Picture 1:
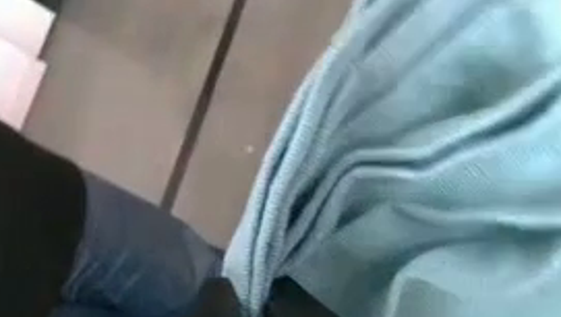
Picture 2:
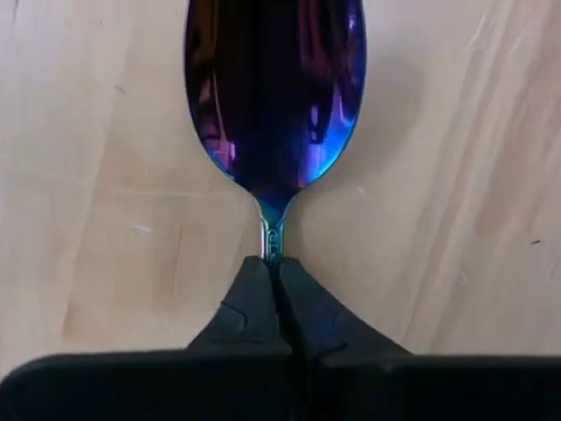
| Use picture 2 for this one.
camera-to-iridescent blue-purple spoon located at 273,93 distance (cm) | 9 |
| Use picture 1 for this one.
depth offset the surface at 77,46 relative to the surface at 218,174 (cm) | 115 |
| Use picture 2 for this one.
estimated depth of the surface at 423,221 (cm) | 10 |
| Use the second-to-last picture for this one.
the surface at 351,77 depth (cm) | 11 |
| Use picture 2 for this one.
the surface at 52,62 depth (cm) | 9 |
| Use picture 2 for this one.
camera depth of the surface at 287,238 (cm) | 10 |
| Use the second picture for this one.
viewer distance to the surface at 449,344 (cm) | 11 |
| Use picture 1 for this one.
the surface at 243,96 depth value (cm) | 194 |
